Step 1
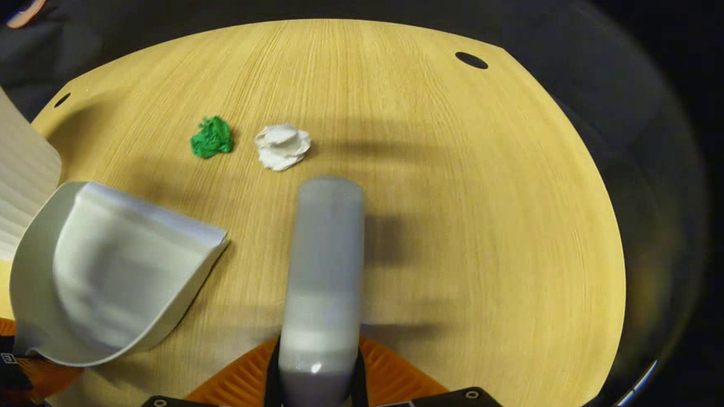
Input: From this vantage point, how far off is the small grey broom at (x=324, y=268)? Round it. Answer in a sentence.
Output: From where the picture was taken, the small grey broom at (x=324, y=268) is about 12 cm away.
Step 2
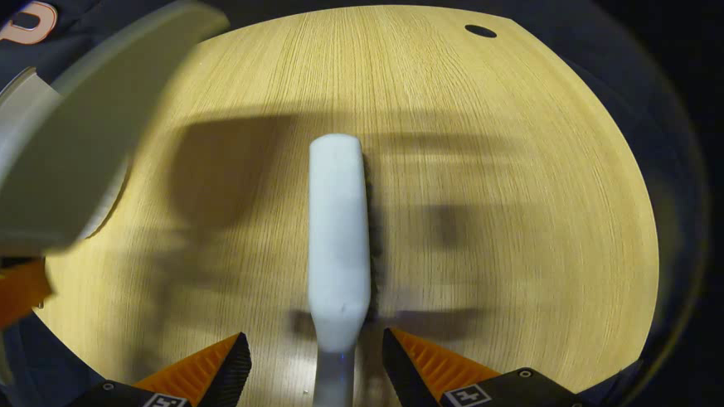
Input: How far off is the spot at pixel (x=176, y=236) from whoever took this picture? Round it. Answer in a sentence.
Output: The depth of the spot at pixel (x=176, y=236) is 21 cm.
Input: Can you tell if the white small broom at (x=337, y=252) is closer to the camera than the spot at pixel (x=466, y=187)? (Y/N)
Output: Y
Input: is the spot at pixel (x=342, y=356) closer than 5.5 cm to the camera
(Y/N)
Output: N
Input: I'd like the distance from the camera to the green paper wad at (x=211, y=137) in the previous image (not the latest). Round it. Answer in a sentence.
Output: The camera is separated from the green paper wad at (x=211, y=137) in the previous image (not the latest) by 20 cm.
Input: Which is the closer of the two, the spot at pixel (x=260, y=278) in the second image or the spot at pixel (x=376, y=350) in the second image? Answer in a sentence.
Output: Of the spot at pixel (x=260, y=278) in the second image and the spot at pixel (x=376, y=350) in the second image, the shallower in depth is the spot at pixel (x=376, y=350) in the second image.
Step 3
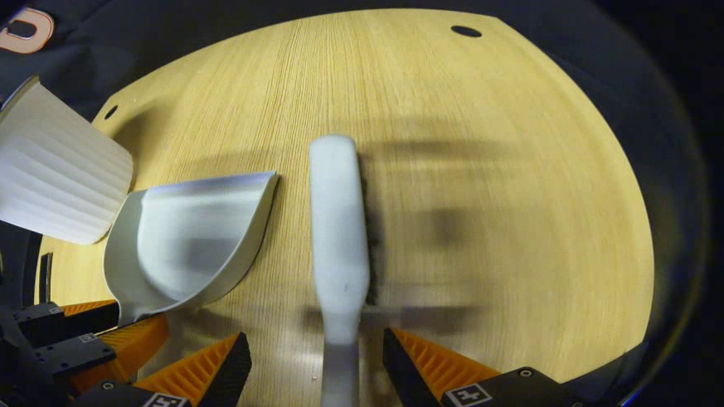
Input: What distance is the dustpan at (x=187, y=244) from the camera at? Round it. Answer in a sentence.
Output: The range from the camera to the dustpan at (x=187, y=244) is 22 cm.
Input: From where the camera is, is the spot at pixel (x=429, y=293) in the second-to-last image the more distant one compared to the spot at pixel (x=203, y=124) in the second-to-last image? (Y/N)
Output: N
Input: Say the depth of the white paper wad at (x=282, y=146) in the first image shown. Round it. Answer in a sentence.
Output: The z-distance from the camera to the white paper wad at (x=282, y=146) in the first image shown is 19 cm.
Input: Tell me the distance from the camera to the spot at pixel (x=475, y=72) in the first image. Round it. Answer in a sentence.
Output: The distance between the lens and the spot at pixel (x=475, y=72) in the first image is 34 cm.
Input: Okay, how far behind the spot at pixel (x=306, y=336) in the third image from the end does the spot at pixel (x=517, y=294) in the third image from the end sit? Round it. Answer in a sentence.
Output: The front-to-back separation from the spot at pixel (x=306, y=336) in the third image from the end back to the spot at pixel (x=517, y=294) in the third image from the end is 8 cm.
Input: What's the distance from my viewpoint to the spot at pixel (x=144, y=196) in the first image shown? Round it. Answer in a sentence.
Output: The estimated depth of the spot at pixel (x=144, y=196) in the first image shown from the camera is 18 cm.
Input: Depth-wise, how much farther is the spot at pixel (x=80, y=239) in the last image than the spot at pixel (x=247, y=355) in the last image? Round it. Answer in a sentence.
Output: The offset in depth of the spot at pixel (x=80, y=239) in the last image relative to the spot at pixel (x=247, y=355) in the last image is 8 cm.
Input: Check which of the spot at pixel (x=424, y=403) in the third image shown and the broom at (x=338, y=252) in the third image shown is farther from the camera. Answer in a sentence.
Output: Between the spot at pixel (x=424, y=403) in the third image shown and the broom at (x=338, y=252) in the third image shown, the one lying at greater depth is the broom at (x=338, y=252) in the third image shown.
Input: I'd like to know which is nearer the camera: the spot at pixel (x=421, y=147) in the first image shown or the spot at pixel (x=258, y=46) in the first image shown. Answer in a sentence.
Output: Between the spot at pixel (x=421, y=147) in the first image shown and the spot at pixel (x=258, y=46) in the first image shown, the one closer to the camera is the spot at pixel (x=421, y=147) in the first image shown.
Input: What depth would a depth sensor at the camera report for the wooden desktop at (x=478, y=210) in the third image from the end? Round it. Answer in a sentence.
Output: The picture puts the wooden desktop at (x=478, y=210) in the third image from the end at a depth of 22 cm.
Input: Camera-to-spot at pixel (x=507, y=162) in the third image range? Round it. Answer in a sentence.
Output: The spot at pixel (x=507, y=162) in the third image sits 22 cm from the camera.
